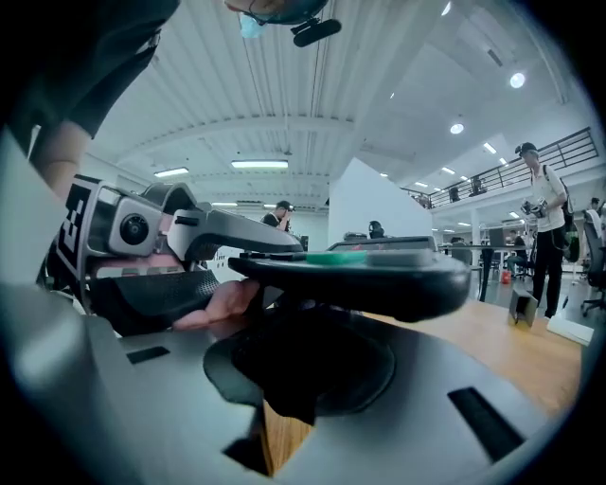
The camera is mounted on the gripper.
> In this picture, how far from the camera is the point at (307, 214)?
about 525.3 cm
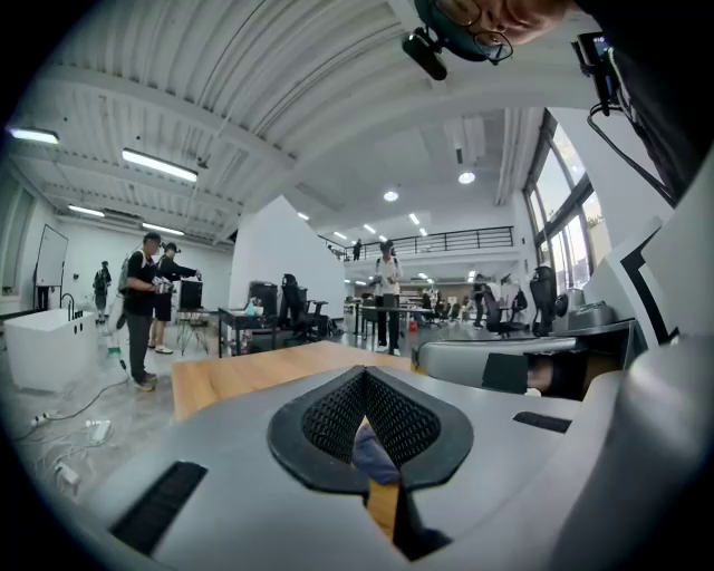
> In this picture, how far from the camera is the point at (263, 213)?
about 334.4 cm
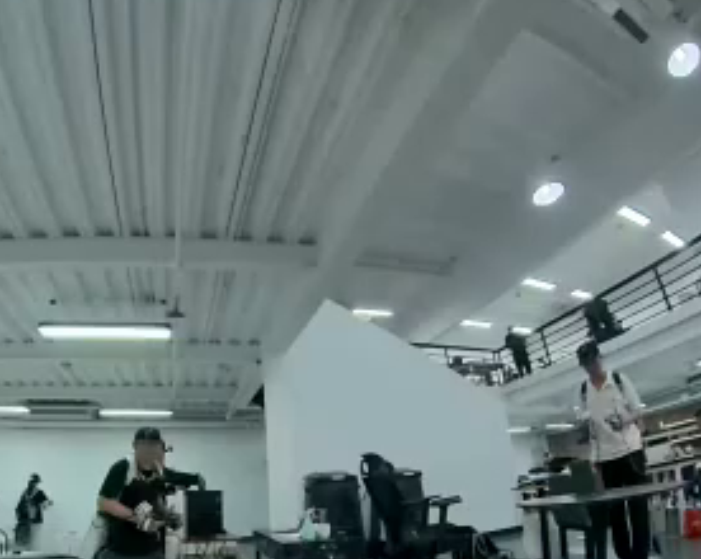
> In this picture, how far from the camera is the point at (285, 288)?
about 345.1 cm
